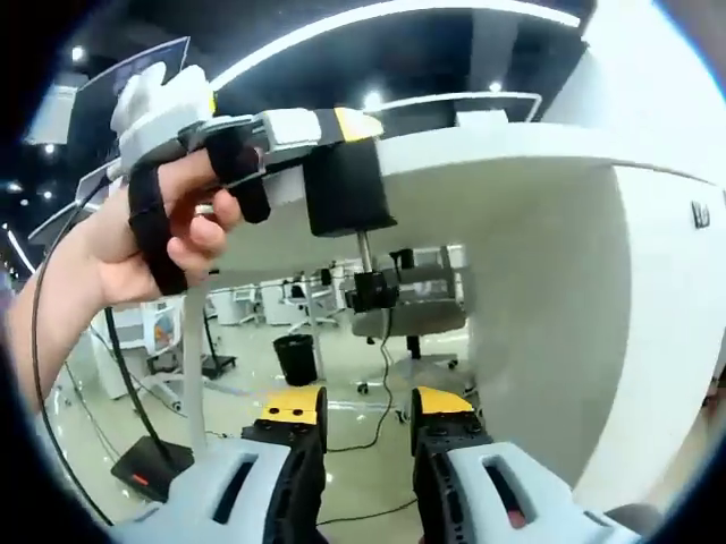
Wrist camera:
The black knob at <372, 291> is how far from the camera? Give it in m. 0.152 metres
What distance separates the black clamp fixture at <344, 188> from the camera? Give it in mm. 134 millimetres
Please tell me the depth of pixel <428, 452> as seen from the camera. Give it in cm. 5.6 centimetres
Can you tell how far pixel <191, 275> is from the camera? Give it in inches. 4.6 inches
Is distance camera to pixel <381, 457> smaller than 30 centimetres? No
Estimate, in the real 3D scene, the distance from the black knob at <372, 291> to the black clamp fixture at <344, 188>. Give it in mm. 66 millimetres
